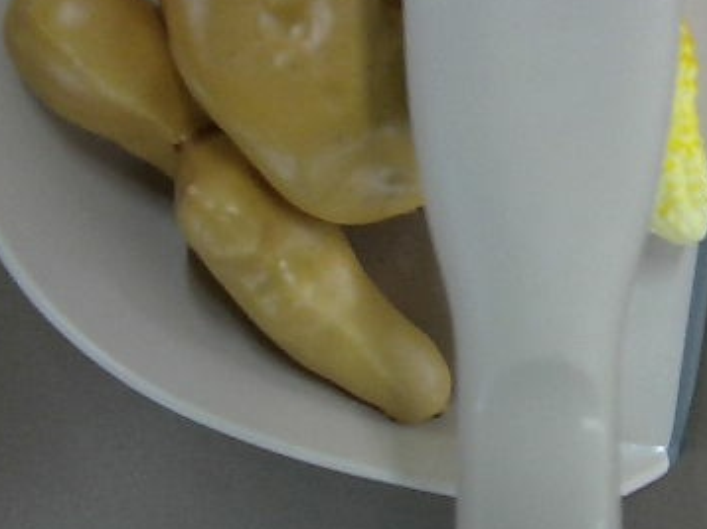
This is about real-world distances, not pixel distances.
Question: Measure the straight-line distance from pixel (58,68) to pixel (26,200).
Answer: Just about 3.2cm.

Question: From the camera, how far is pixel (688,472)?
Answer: Estimated at 21.8cm.

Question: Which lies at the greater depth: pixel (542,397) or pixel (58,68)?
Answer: That would be pixel (58,68).

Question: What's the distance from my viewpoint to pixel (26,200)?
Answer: Looks like 22.1cm.

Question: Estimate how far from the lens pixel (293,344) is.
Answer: About 22.3cm from the camera.

